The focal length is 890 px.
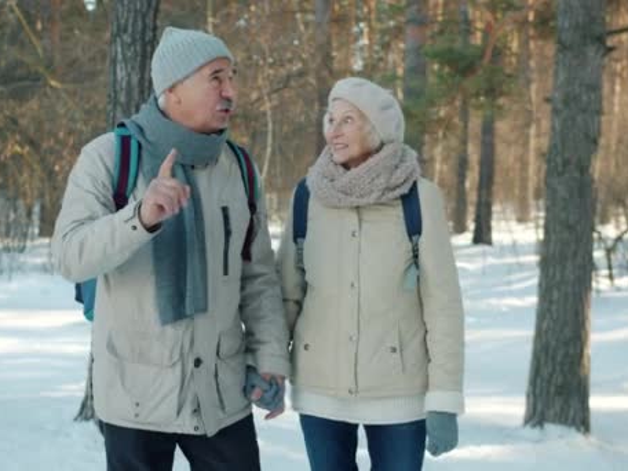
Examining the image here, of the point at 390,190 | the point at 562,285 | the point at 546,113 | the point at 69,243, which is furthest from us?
the point at 546,113

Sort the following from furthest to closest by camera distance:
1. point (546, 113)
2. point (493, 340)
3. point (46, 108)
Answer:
point (546, 113) → point (46, 108) → point (493, 340)

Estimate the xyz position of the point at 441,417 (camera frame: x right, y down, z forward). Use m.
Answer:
(0.38, 0.54, 2.65)

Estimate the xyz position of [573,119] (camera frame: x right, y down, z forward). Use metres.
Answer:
(1.57, -0.70, 5.36)

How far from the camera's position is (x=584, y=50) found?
5345 millimetres

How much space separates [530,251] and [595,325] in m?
8.66

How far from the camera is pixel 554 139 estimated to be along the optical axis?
541 centimetres

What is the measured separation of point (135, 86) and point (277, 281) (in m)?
2.69

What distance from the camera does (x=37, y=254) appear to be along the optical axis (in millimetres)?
16683

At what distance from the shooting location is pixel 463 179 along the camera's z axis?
846 inches

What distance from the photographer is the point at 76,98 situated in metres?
13.6

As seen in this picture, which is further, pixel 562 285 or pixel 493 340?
pixel 493 340

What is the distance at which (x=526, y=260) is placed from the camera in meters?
16.5

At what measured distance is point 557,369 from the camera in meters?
5.51

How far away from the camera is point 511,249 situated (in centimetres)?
1897

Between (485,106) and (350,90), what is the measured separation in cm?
630

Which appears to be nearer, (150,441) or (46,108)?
(150,441)

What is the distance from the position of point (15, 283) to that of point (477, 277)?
282 inches

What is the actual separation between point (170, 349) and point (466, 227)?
2161cm

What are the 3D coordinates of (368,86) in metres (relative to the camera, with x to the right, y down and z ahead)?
(0.17, -0.47, 2.80)

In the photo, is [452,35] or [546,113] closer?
[452,35]

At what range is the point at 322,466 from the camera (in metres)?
2.87

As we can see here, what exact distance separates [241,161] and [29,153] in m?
13.2
